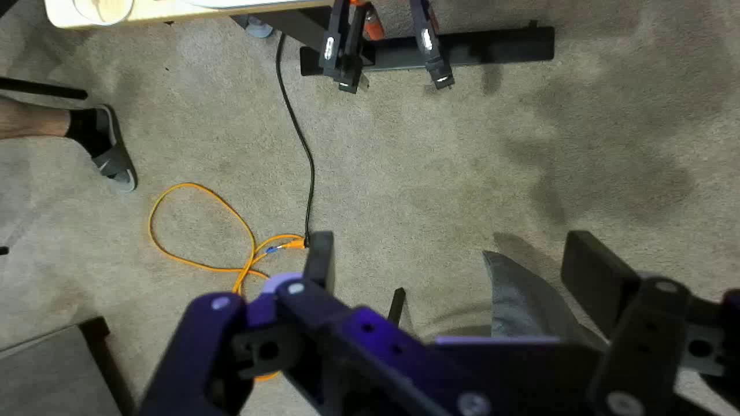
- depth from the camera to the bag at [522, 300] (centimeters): 72.4
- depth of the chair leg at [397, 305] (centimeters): 122.4
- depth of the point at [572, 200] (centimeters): 117.8
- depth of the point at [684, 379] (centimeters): 119.3
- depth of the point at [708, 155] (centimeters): 109.0
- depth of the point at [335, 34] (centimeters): 39.4
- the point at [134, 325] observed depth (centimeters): 155.6
